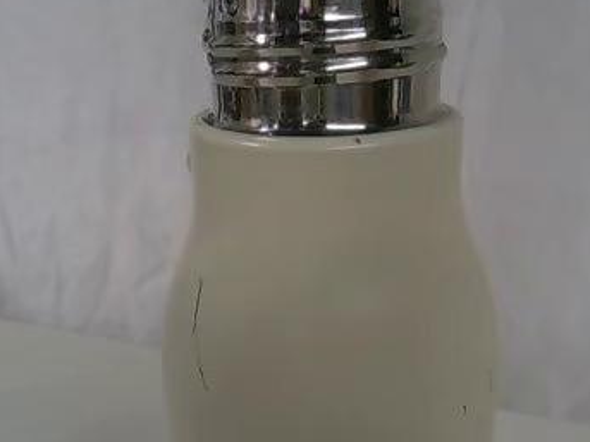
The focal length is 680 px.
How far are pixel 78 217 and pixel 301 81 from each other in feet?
1.670

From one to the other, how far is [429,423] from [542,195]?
1.169 feet

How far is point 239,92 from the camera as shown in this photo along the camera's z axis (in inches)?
4.54

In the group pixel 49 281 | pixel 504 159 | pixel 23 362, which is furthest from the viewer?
pixel 49 281

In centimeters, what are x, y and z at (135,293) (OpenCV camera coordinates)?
(-13.8, 6.3, 58.3)

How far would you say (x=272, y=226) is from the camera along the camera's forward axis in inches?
4.47

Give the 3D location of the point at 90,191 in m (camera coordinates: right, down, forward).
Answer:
(-0.171, -0.024, 0.573)

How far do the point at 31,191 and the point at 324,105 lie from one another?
1.761ft

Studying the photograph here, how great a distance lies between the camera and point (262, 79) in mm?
113

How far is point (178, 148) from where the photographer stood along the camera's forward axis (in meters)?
0.533

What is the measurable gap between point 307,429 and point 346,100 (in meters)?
0.057

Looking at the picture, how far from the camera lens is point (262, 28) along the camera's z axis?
11.1 cm

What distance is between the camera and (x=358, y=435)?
11.8 centimetres

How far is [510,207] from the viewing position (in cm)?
45.4

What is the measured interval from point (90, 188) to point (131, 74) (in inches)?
4.07

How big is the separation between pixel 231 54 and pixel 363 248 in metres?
0.039

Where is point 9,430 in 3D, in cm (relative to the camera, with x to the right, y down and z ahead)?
(-17.7, 13.0, 40.9)

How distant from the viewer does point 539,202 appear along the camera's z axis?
0.447 metres

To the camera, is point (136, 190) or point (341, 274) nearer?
point (341, 274)

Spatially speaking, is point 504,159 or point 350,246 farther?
point 504,159

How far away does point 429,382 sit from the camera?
0.393 ft

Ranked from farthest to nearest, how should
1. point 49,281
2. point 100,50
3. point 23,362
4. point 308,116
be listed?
point 49,281 → point 100,50 → point 23,362 → point 308,116

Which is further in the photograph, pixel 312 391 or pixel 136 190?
pixel 136 190
